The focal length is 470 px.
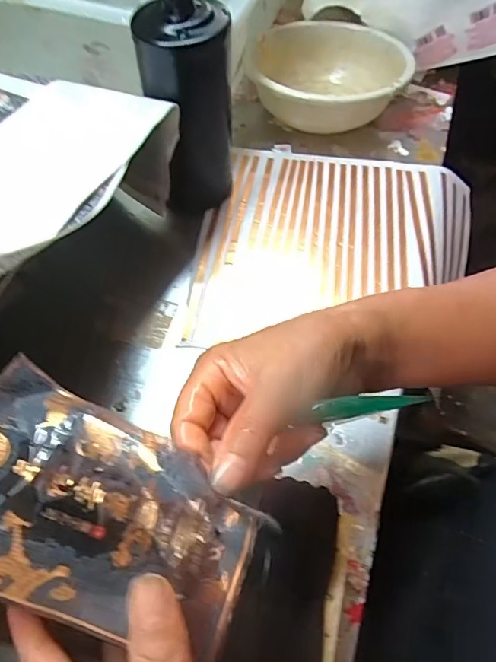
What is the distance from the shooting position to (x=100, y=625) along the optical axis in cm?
18.7

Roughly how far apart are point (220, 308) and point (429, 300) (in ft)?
0.68

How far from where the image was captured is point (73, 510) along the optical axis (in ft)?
0.63

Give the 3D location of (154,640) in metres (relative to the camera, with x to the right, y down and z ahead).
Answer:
(-0.033, 0.110, 0.165)

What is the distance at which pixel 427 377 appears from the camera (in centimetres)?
29.2

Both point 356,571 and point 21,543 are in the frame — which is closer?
point 21,543

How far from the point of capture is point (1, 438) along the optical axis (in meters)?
0.20

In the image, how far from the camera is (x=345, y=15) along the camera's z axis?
2.014 feet

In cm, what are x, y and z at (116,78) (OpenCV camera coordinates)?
(-14.2, -27.0, 50.8)

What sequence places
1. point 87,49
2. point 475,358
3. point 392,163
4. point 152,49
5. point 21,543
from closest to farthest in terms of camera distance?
1. point 21,543
2. point 475,358
3. point 152,49
4. point 87,49
5. point 392,163

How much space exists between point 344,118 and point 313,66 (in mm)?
159

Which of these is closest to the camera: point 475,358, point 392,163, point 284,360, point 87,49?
point 284,360

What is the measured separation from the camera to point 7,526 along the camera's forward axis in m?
0.18

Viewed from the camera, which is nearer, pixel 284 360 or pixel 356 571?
pixel 284 360

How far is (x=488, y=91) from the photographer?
3.921 feet

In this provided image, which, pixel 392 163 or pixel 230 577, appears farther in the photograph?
pixel 392 163

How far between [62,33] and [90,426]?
17.46 inches

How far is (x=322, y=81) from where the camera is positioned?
25.49 inches

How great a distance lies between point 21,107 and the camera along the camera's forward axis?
37.6cm

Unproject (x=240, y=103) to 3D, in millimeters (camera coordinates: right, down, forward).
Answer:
(-11, -305, 643)

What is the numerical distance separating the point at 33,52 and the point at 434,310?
505 mm

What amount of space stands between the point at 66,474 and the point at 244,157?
44.5cm

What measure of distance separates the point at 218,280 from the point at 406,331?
22.3cm
